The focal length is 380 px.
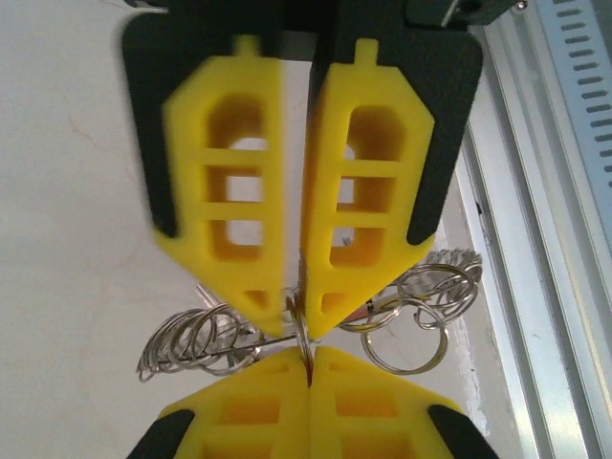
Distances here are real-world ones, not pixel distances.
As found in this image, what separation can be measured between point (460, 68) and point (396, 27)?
13mm

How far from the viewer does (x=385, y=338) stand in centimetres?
24.5

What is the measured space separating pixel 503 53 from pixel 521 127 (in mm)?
58

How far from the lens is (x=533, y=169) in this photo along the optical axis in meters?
0.259

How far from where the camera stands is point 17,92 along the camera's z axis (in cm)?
27.9

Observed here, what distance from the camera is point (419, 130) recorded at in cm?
6.8

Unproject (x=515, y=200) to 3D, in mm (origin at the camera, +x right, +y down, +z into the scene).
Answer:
(144, -20, 257)

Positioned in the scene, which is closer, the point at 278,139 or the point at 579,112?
the point at 278,139

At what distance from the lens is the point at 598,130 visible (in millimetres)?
261

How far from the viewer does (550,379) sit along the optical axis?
0.238 metres

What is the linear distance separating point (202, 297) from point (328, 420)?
7.97 inches

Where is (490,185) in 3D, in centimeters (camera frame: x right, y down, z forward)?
(12.7, -3.0, 25.9)

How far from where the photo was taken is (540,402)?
9.31 inches

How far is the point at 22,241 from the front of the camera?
26.2 cm

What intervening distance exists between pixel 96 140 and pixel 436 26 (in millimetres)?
276

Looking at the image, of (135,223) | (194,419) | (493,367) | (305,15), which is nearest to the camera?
(194,419)

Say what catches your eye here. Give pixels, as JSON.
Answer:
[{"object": "keyring", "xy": [436, 287]}]

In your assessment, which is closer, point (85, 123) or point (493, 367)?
point (493, 367)
